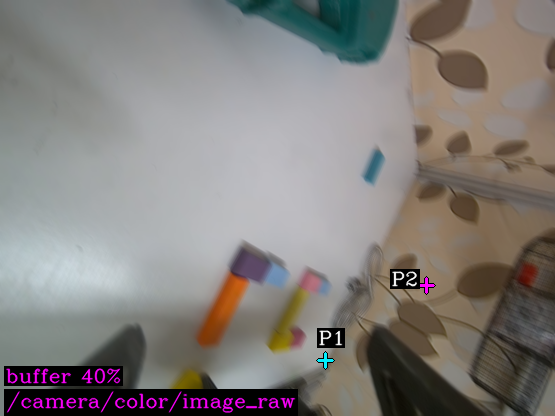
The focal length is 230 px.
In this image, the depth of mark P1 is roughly 765 mm.
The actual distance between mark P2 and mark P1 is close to 394 mm.
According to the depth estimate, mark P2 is 792 mm from the camera.
